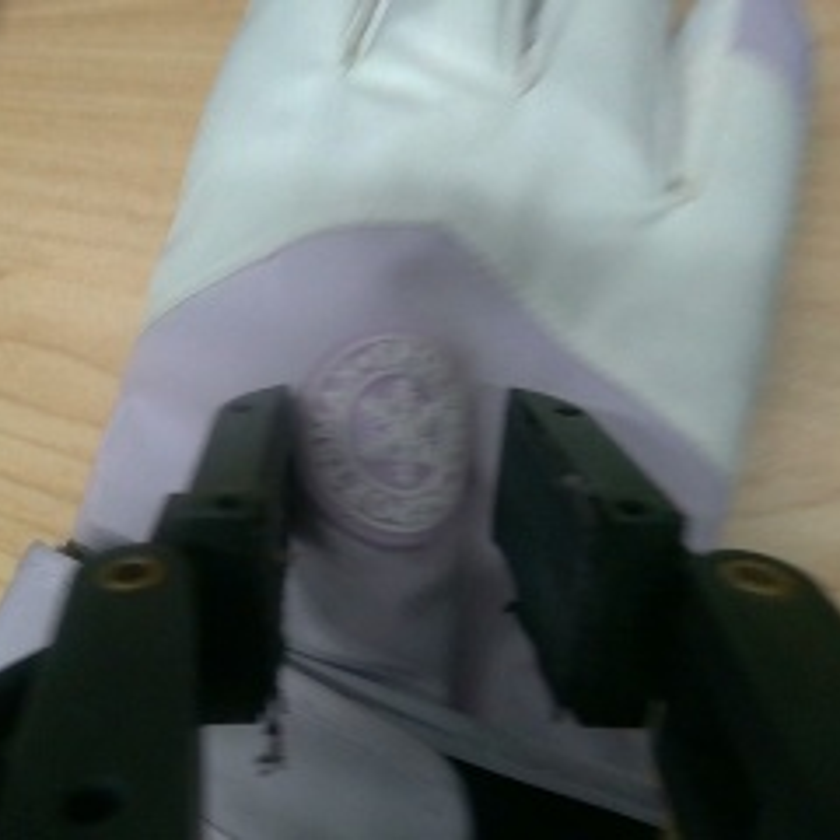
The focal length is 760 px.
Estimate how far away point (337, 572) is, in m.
0.093
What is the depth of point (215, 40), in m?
0.194
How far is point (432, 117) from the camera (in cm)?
10.8
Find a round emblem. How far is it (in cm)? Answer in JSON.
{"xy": [386, 393], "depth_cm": 9.3}
